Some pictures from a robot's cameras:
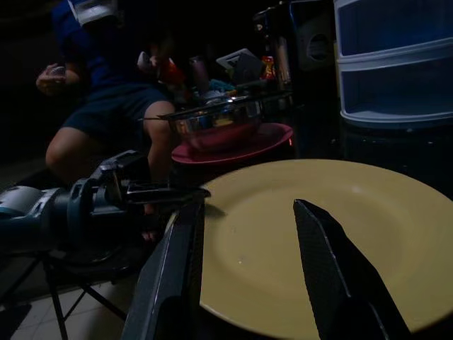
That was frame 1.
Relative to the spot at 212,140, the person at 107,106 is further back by 0.646 m.
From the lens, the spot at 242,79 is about 1.188 m away.
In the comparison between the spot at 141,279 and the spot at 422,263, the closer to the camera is the spot at 141,279.
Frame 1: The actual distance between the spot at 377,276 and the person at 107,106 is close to 1.172 m.
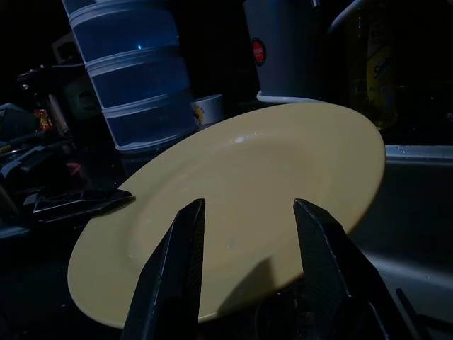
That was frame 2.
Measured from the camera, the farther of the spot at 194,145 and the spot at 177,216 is the spot at 194,145.
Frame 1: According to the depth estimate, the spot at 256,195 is 0.301 m from the camera.
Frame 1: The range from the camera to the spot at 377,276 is 0.071 m.
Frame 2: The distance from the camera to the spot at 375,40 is 0.399 m.
